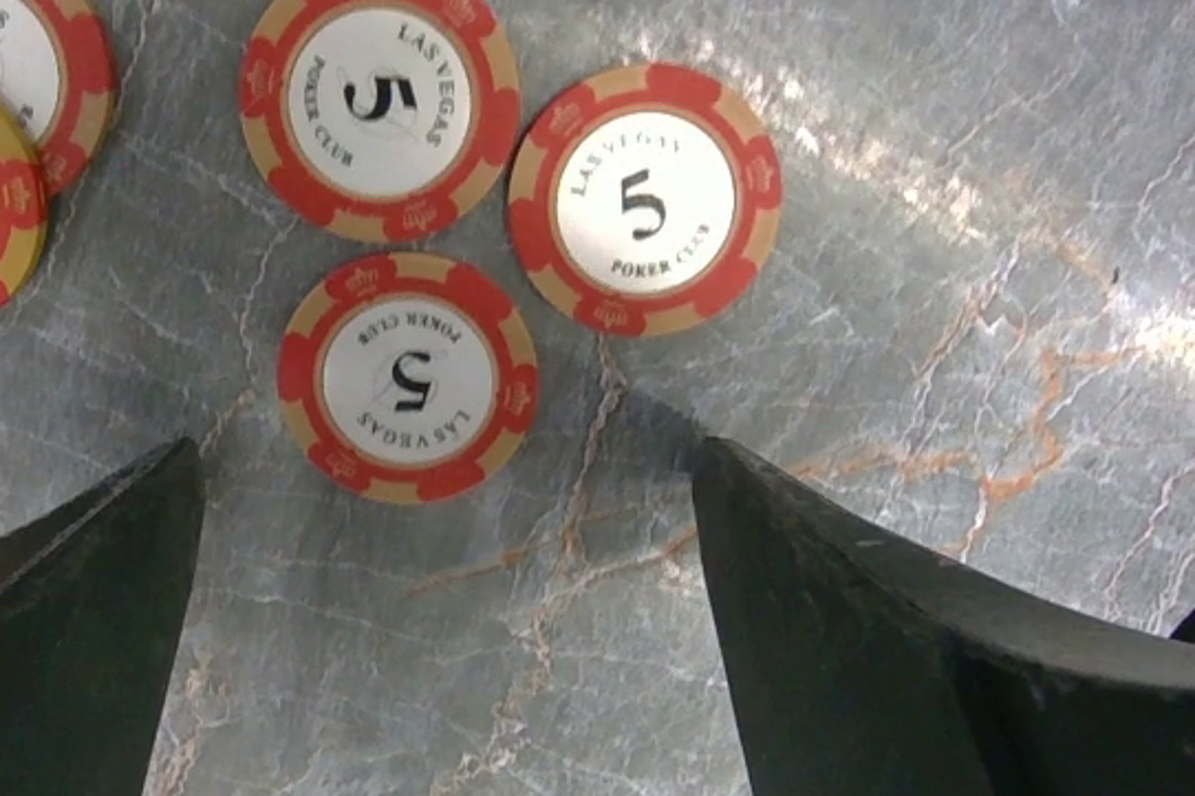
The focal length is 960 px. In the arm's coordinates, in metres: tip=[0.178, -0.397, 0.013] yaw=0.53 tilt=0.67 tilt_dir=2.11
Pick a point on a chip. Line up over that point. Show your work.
Chip: at (378, 84)
Spot straight below the gripper: (447, 461)
Error right in the image ≈ -0.009 m
Error up in the image ≈ 0.058 m
Image right, in the arm's axes = (cos(yaw), sin(yaw)) = (cos(0.53), sin(0.53)) = (0.863, 0.506)
Image up, in the arm's axes = (-sin(yaw), cos(yaw)) = (-0.506, 0.863)
Move = error right × image right + error up × image up = -0.009 × (0.863, 0.506) + 0.058 × (-0.506, 0.863) = (-0.037, 0.045) m
Target = tip + move = (0.178, -0.397) + (-0.037, 0.045) = (0.141, -0.352) m
Distance to move = √((-0.037)² + 0.045²) = 0.058 m
Lined up before the move (within 0.02 m)? 0.058 ≥ 0.02, so no
